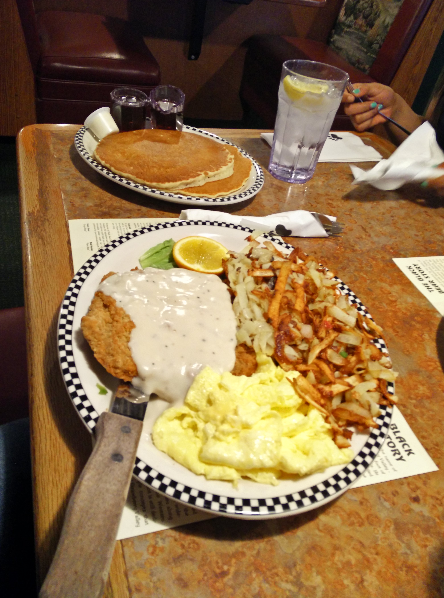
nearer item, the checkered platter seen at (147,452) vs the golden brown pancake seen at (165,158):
The checkered platter.
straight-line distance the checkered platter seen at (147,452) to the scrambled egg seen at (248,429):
7.7 cm.
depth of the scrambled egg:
40.5 cm.
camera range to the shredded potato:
48.6 cm.
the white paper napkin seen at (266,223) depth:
66.5 cm.
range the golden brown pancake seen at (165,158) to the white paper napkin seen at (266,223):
17.9 cm.
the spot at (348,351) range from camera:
48.2 cm.
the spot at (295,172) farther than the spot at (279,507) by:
42.5 cm.
